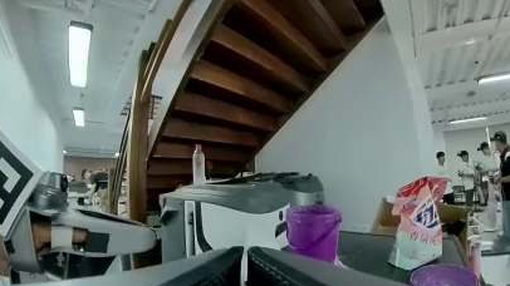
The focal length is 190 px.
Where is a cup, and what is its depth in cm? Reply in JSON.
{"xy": [312, 228], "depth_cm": 47.1}
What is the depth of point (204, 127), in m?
1.70
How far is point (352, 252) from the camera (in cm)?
54.8
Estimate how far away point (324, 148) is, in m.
1.73
